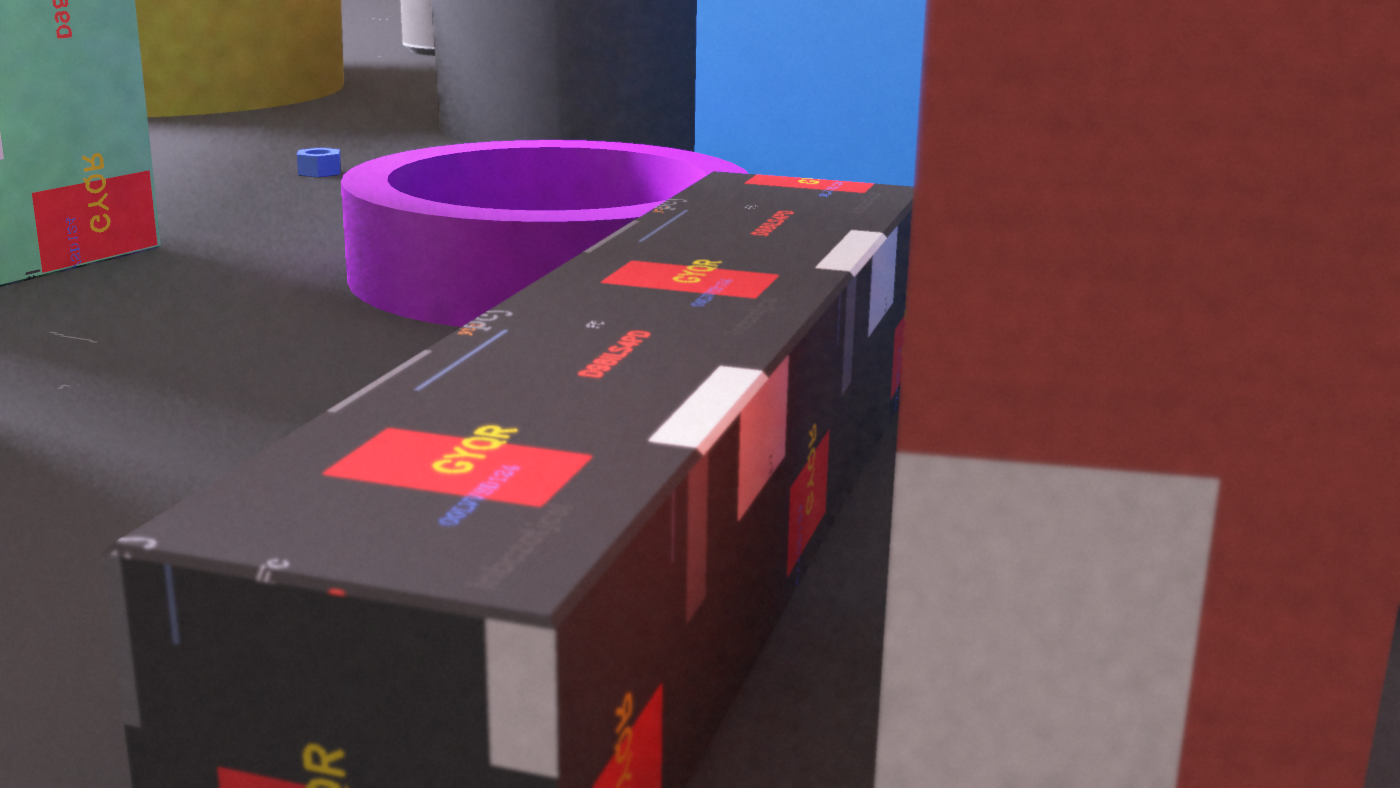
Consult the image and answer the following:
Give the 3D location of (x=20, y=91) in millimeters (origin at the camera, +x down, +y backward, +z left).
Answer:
(-69, -341, 154)

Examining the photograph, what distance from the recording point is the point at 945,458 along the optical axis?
103mm

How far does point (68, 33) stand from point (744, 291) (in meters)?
0.218

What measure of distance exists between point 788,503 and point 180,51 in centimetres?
45.1

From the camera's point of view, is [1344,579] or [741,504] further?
[741,504]

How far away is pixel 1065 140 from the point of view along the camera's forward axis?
0.094 m

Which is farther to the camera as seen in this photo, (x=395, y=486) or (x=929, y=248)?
(x=395, y=486)

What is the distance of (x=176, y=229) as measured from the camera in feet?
1.321

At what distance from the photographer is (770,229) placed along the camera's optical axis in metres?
0.246

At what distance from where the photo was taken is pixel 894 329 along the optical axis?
26.3cm

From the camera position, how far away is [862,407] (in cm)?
24.1

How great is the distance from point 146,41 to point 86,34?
225 mm

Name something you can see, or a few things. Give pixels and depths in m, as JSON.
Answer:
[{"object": "nut", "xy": [319, 162], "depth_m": 0.469}, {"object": "box", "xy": [533, 518], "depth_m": 0.136}]

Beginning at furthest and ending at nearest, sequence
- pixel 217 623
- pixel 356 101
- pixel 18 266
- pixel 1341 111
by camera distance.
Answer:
pixel 356 101 → pixel 18 266 → pixel 217 623 → pixel 1341 111

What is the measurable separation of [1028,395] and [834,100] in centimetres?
27.6

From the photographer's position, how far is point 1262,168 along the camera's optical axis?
0.093 m

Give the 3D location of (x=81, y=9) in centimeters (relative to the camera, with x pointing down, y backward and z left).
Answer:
(-9.0, -35.0, 14.4)

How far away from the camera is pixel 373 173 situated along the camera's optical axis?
1.172 feet
